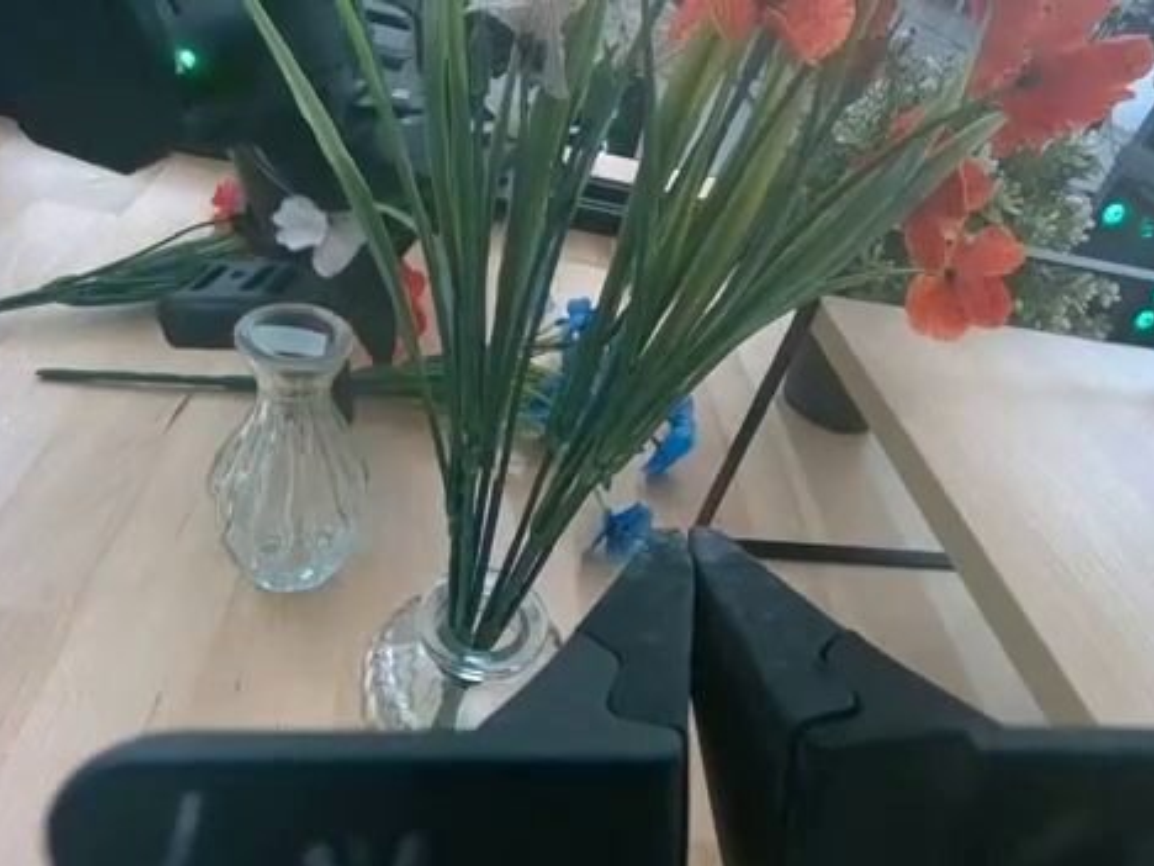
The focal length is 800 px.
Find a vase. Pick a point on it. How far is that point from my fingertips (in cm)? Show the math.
Where the fingertips would meet: at (685, 577), depth ≈ 10.9 cm
Vase: at (289, 472), depth ≈ 30.5 cm
Forward = object depth − fingertip depth = 30.5 − 10.9 = 19.6 cm
Right of the fingertips ≈ -13.2 cm
Down from the fingertips ≈ -0.6 cm
Distance = √(forward² + right² + down²) = √(19.6² + (-13.2)² + (-0.6)²) = 23.6 cm
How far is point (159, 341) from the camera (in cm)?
41.3
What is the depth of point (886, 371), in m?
0.276
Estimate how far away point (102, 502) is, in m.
0.330
